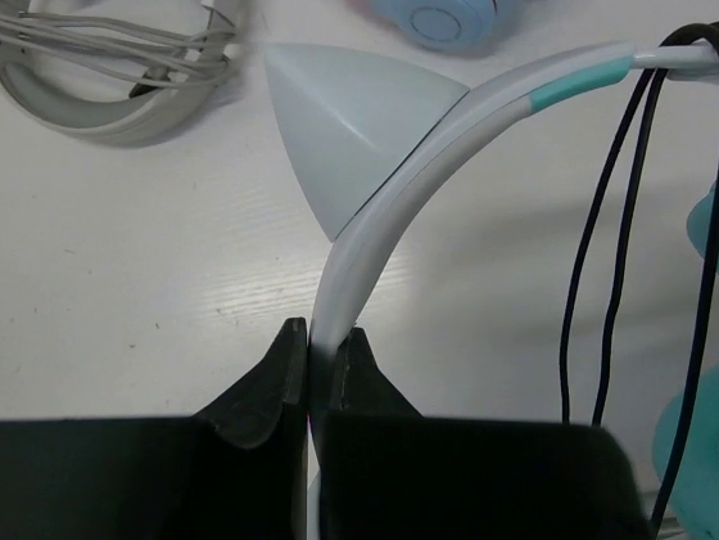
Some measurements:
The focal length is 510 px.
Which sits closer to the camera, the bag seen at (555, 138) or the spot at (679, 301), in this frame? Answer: Not found
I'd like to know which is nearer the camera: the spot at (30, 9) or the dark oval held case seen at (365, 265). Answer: Not found
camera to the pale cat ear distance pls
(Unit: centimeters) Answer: Approx. 11.5 cm
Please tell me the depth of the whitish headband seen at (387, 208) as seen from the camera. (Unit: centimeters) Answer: Approx. 11.4 cm
